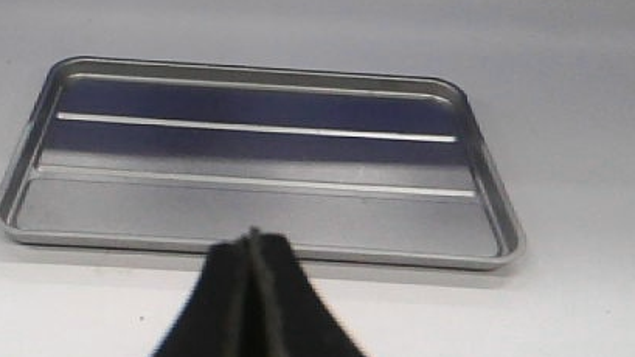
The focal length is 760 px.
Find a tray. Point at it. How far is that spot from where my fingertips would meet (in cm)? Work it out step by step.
Where the fingertips would meet: pixel (255, 297), depth ≈ 11.7 cm
Tray: pixel (142, 155), depth ≈ 38.7 cm
Forward = object depth - fingertip depth = 38.7 - 11.7 = 27.0 cm
Right of the fingertips ≈ -5.1 cm
Down from the fingertips ≈ 0.3 cm
Total distance = sqrt(forward^2 + right^2 + down^2) = sqrt(27.0^2 + (-5.1)^2 + 0.3^2) = 27.5 cm
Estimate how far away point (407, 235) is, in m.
0.35
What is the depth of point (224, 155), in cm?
39.2
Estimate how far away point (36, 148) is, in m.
0.39
